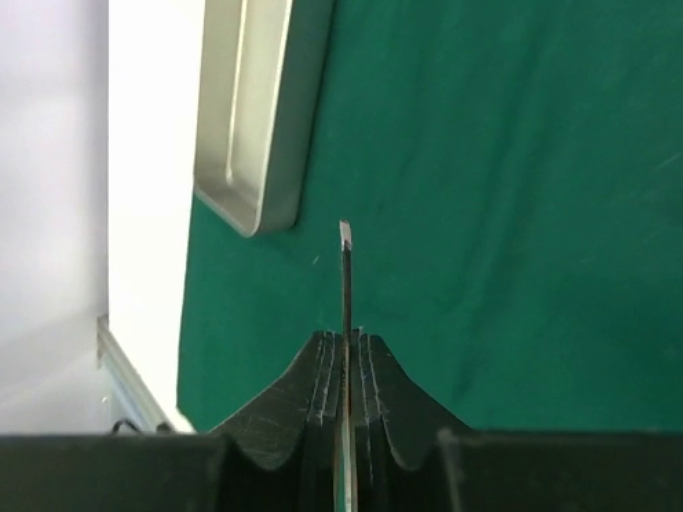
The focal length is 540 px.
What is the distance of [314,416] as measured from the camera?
8.5 cm

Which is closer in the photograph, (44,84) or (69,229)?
(44,84)

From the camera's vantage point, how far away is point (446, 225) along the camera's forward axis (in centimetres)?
25.7

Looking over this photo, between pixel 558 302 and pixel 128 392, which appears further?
pixel 128 392

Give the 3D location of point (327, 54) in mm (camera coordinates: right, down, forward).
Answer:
(-8, -110, 298)

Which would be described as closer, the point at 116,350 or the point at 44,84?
the point at 44,84

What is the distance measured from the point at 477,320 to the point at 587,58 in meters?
0.119

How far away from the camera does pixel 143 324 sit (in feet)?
1.944

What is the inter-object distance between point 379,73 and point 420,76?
1.07 inches

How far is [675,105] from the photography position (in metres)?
0.177

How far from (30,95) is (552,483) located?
63.2cm

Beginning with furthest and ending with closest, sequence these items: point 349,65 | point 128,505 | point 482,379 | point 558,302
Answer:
point 349,65
point 482,379
point 558,302
point 128,505

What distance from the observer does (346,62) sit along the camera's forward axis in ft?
0.946

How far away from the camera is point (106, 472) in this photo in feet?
0.102

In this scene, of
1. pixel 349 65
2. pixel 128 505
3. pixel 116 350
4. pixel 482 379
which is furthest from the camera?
pixel 116 350

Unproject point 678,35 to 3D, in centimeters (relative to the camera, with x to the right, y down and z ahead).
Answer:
(10.9, -7.1, 17.3)

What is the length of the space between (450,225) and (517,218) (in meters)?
0.035

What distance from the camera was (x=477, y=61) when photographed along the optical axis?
0.230 meters

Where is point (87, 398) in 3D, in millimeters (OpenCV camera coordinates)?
(-373, 210, 792)

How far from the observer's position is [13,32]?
1.675ft

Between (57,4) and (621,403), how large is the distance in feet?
1.888

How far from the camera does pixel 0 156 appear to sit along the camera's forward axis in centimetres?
55.5

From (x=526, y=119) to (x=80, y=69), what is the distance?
502 mm
